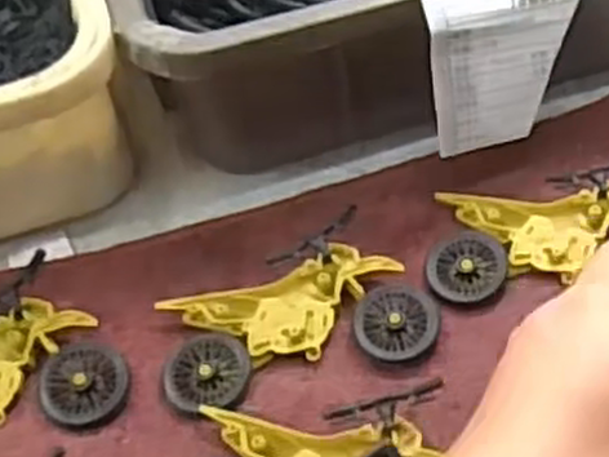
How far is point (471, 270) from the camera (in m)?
0.445
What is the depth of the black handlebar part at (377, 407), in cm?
39.8
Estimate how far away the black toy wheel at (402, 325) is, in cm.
43.1
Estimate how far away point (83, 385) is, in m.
0.417
